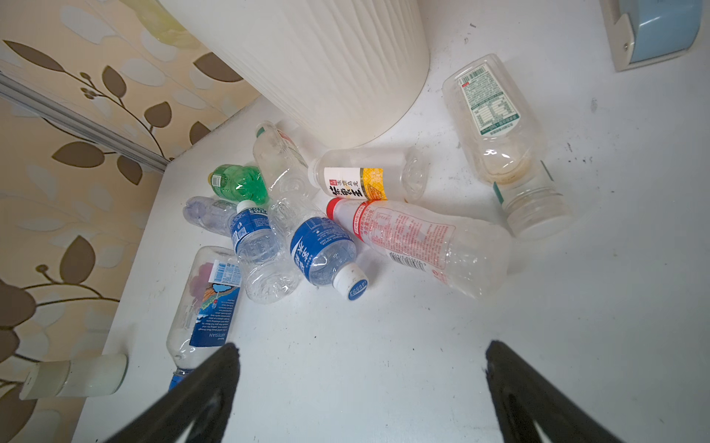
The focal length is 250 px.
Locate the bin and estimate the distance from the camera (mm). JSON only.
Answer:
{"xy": [326, 69], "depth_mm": 256}

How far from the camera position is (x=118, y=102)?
64.0 centimetres

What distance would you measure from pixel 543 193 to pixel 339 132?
24.4cm

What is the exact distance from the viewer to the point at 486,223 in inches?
7.32

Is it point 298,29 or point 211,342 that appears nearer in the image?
point 298,29

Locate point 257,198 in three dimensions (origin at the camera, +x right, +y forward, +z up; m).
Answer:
(-0.177, 0.414, 0.025)

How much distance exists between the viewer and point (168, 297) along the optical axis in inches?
19.41

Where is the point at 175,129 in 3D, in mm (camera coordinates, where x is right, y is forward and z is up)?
(-550, 722, 233)

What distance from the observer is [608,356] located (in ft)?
0.551

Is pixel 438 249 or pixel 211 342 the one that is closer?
pixel 438 249

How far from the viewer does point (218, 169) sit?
44.1 cm

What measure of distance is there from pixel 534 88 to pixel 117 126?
3.216ft

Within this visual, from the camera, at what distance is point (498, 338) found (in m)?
0.202

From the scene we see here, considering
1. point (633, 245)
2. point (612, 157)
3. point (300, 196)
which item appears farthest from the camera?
point (300, 196)

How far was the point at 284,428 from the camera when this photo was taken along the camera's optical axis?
0.268 metres

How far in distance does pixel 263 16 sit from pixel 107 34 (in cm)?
57.7

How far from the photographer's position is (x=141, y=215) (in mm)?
744

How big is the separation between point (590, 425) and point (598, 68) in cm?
30.4
